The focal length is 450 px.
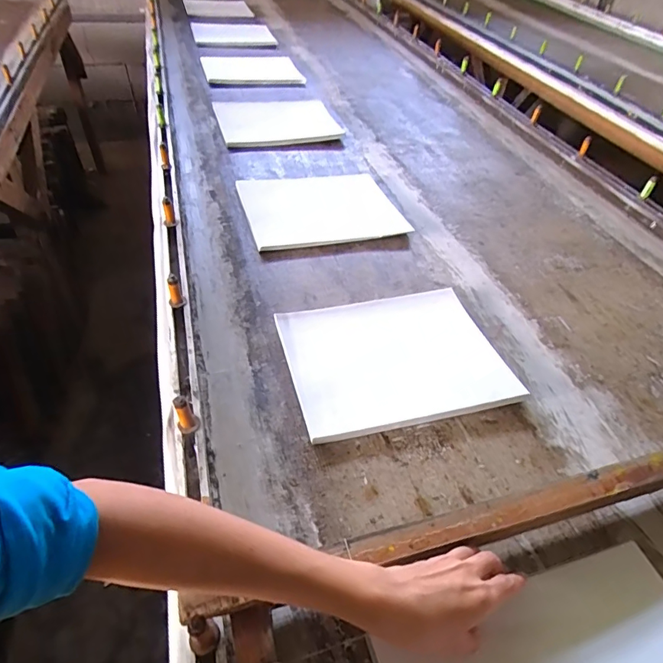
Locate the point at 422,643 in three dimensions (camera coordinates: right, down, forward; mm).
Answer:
(62, 215, 311)

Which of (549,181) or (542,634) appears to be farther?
(549,181)

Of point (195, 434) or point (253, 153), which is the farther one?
point (253, 153)

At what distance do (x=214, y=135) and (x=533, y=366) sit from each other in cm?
85.2

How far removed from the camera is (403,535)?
38.9 centimetres

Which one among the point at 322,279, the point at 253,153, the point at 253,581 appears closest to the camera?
the point at 253,581

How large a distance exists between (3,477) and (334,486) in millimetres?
291

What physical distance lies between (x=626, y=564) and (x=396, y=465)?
0.225m

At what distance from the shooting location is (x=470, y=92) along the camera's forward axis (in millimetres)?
1373

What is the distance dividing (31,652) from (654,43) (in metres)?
3.190

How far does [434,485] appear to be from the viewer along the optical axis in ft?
1.560

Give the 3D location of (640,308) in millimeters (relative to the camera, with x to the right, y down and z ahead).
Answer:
(485, -37, 707)

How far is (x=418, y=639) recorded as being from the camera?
30.9 cm

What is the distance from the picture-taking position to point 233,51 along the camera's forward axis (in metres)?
1.441

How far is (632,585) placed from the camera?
404 millimetres

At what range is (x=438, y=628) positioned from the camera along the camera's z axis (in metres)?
0.313

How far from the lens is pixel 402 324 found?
0.624m

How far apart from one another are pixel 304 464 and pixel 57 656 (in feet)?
3.240

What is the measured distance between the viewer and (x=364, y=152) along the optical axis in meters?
1.037

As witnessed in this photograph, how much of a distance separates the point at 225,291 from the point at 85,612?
0.938 meters

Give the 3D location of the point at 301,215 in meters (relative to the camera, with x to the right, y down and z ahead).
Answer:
(-0.055, -0.207, 0.809)

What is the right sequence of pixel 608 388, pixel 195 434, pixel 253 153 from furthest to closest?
pixel 253 153
pixel 608 388
pixel 195 434

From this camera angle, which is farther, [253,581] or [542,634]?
[542,634]
